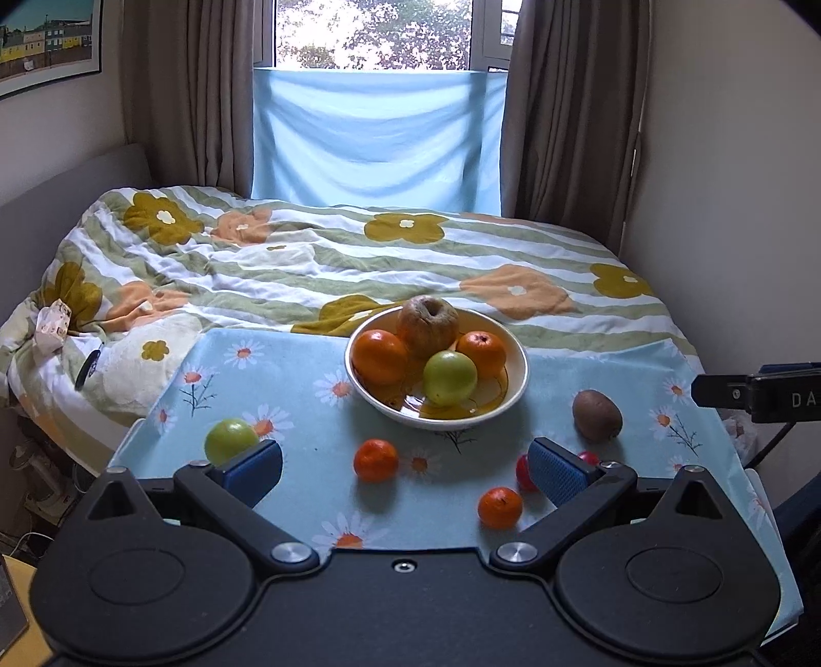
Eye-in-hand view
1. Between the flowered striped quilt near [152, 269] and the daisy-print cloth near [295, 397], which is nearer the lens?
That would be the daisy-print cloth.
2. Determine whether the green apple near [449, 376] is narrower than 2.5cm.
Nope.
3. What's the distance from my viewpoint to the bowl near [471, 320]? Measure in cm.
Maybe 47.1cm.
